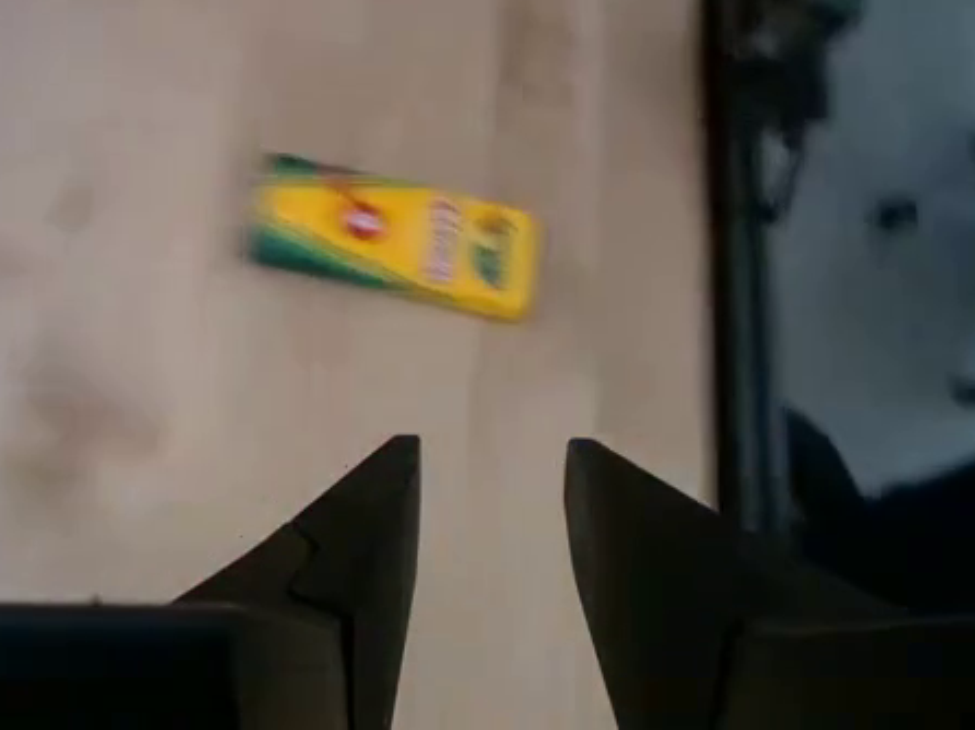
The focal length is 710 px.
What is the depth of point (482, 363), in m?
0.253
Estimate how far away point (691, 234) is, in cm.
29.5
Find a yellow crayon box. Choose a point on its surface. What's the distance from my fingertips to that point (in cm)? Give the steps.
Where the fingertips would meet: pixel (489, 467), depth: about 11.0 cm
Yellow crayon box: pixel (385, 234), depth: about 24.6 cm
Forward = object depth - fingertip depth = 24.6 - 11.0 = 13.6 cm
Right of the fingertips: about -2.3 cm
Down from the fingertips: about -5.7 cm
Total distance = sqrt(forward^2 + right^2 + down^2) = sqrt(13.6^2 + (-2.3)^2 + (-5.7)^2) = 14.9 cm
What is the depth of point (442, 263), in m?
0.250
